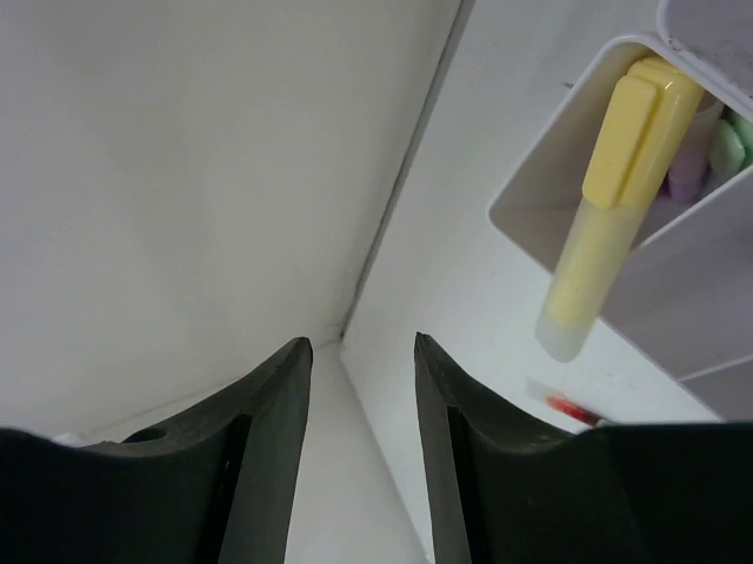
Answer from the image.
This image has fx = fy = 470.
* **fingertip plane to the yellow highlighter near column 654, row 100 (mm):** 42
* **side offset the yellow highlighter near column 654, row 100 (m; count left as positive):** -0.08
